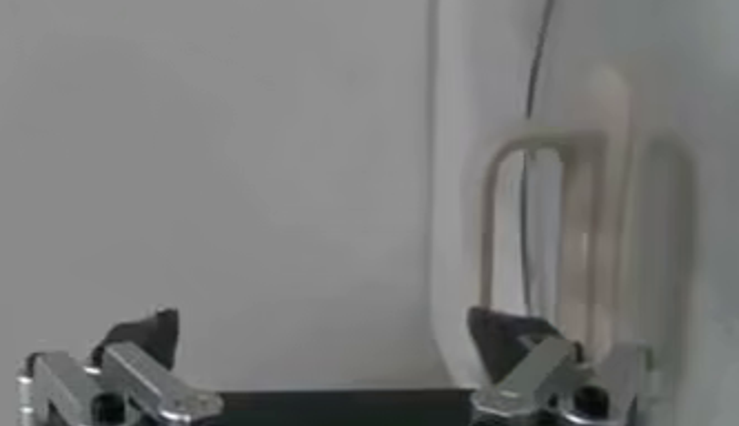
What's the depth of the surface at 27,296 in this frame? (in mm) 639 mm.
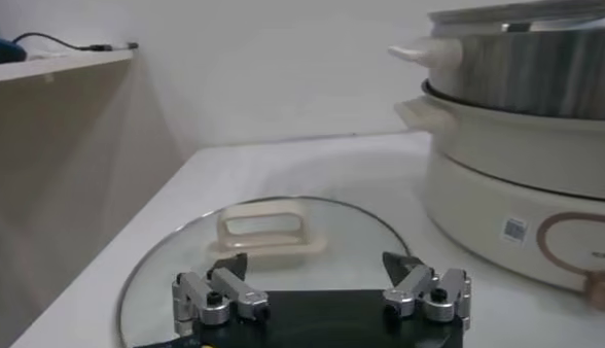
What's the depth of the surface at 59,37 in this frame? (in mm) 641 mm.
